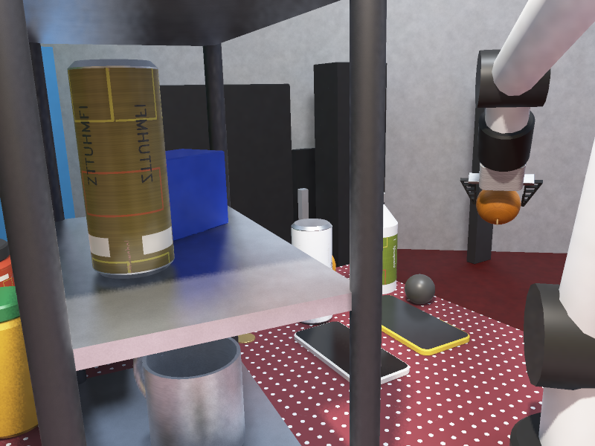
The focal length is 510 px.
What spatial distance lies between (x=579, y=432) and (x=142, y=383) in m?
0.35

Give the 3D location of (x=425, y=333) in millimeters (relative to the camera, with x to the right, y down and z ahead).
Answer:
(156, 135, 628)

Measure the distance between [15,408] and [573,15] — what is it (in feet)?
1.86

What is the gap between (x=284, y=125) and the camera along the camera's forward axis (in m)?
2.10

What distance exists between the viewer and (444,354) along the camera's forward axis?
592mm

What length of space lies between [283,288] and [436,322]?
40.8 centimetres

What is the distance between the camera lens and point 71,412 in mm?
234

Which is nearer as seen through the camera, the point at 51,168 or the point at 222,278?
the point at 222,278

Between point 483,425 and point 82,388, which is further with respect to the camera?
point 82,388

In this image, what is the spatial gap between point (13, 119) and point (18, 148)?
0.44 inches

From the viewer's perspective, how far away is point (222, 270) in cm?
33.9

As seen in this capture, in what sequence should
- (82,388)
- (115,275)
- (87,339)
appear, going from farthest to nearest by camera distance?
(82,388), (115,275), (87,339)

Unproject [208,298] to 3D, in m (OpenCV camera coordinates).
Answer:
(-0.051, 0.043, 0.292)

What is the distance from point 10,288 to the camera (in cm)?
48.1

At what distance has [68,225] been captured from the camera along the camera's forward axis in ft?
1.55

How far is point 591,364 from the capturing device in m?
0.33

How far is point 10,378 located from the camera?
1.473ft

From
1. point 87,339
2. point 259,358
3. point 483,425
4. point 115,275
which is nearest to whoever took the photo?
point 87,339

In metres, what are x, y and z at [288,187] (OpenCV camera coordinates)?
(-0.039, -0.149, 2.162)

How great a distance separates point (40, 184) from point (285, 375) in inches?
15.85

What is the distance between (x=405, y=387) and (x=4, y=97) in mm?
456

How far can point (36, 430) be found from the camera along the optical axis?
475 mm
